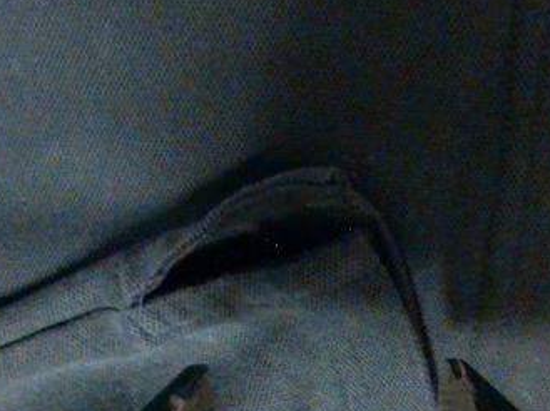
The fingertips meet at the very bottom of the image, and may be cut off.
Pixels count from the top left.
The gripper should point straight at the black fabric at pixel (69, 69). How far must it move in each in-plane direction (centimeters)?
5.0 centimeters left, 5.2 centimeters up
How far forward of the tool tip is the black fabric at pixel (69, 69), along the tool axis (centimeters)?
~3.5 centimeters
